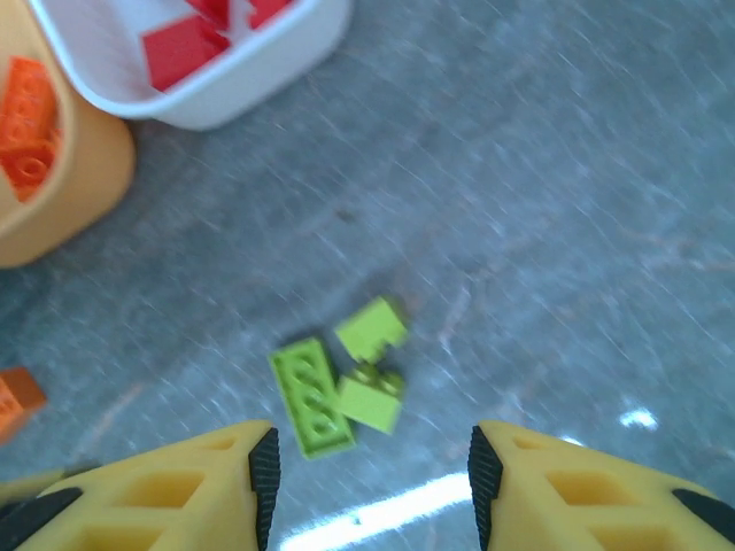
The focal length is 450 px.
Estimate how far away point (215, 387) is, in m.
0.284
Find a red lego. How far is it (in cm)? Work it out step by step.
Location: (179, 46)
Edge pixels: (148, 67), (212, 24)
Size in the image = √((212 - 148)² + (67 - 24)²) = 77 px
Actual size ≈ 4.4 cm
Distance = focal length × actual size / size in the image = 450 × 4.4 / 77 = 25.7 cm
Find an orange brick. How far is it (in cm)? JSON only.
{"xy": [21, 396], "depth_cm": 29.5}
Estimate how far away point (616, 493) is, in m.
0.066
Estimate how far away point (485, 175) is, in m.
0.253
